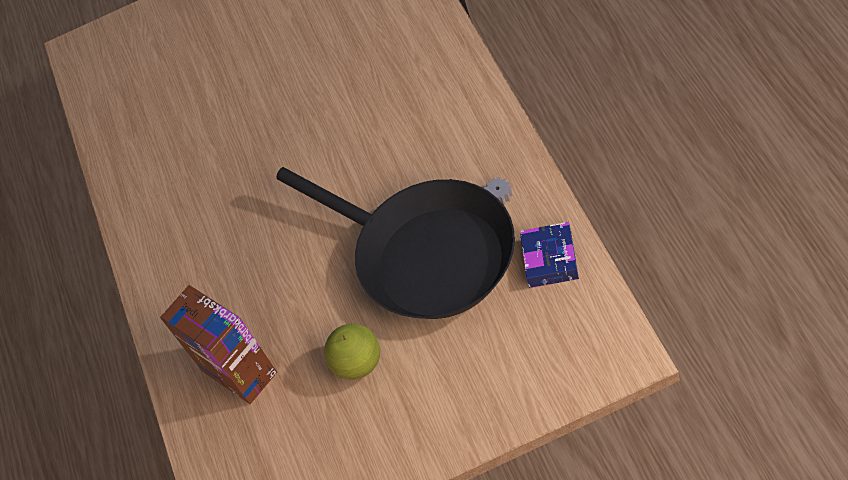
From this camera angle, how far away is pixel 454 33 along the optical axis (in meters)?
2.269

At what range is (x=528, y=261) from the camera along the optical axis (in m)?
1.960

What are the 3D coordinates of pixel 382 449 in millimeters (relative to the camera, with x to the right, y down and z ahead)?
(-57, 289, 1882)

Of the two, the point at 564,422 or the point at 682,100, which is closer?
the point at 564,422

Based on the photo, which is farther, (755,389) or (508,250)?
(755,389)

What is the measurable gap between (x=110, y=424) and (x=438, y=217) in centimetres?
127.5

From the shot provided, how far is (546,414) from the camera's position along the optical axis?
1855mm

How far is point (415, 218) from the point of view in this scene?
2.077m

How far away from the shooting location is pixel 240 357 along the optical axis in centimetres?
189.8

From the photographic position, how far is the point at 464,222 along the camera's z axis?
2052 millimetres

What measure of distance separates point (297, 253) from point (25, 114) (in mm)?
1778

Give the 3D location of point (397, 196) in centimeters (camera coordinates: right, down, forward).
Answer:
(-4.0, -6.6, 205.9)

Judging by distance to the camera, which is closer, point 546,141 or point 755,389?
point 755,389

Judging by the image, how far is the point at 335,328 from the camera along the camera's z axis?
2.007 metres

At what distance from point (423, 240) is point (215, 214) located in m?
0.357

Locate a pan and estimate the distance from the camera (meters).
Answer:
[426, 245], 2.045 meters

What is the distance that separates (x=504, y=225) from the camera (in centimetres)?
200.2

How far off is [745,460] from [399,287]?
3.221 feet
